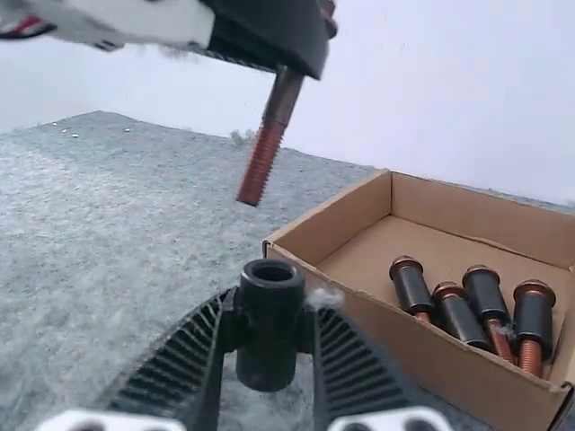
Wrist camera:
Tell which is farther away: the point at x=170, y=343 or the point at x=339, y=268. The point at x=339, y=268
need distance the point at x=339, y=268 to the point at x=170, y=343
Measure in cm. 18.5 cm
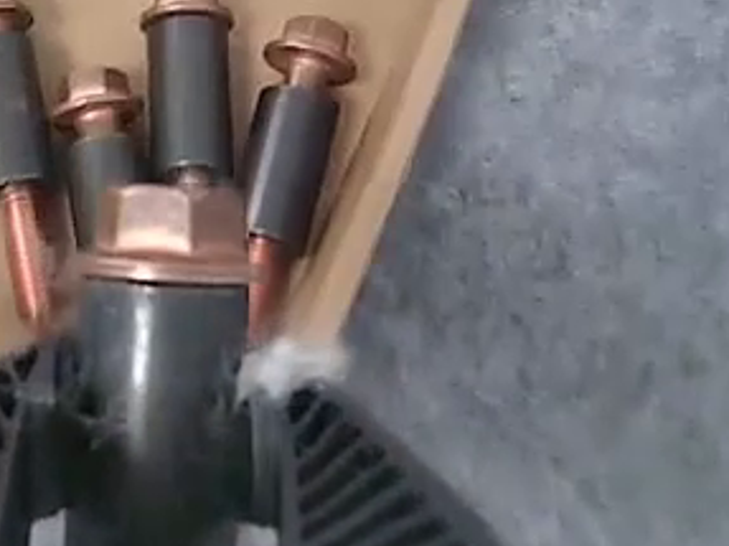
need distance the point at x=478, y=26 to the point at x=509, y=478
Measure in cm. 10.4 cm
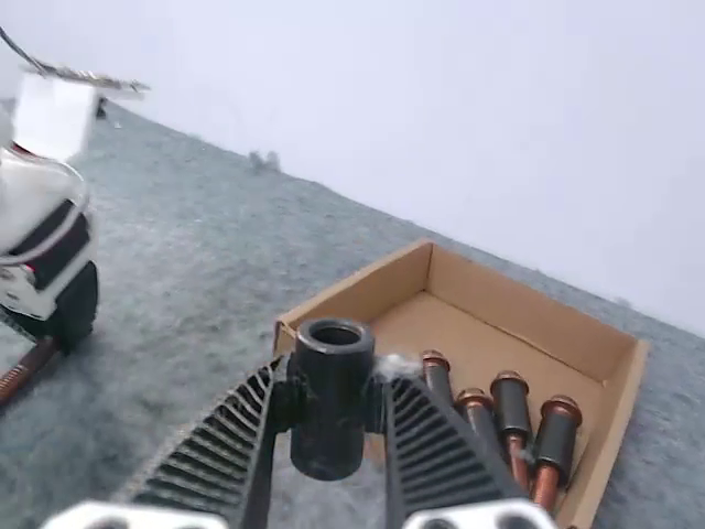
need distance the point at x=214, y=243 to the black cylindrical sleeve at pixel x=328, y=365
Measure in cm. 29.3 cm
